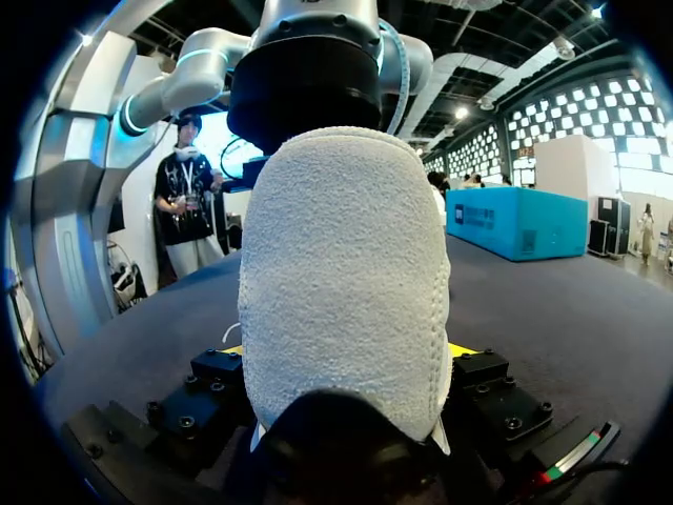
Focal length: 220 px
Q1. How far does the camera sit from the spot at [506, 307]?
A1. 0.19 meters.

Q2. Is it more than 0.067 meters from the camera to the spot at [220, 344]? Reply YES or NO.
A2. YES.

Q3. How far away does the spot at [505, 148] sit from the point where this was shot?
A3. 4.63 meters.

Q4. I want the one farther from the camera, the spot at [465, 130] or the spot at [163, 259].
A4. The spot at [465, 130].

Q5. Tell me the distance from the camera to the spot at [255, 216].
A5. 0.06 meters.

Q6. So is the spot at [446, 157] further from the camera than 10 meters, would you say? Reply YES or NO.
A6. NO.

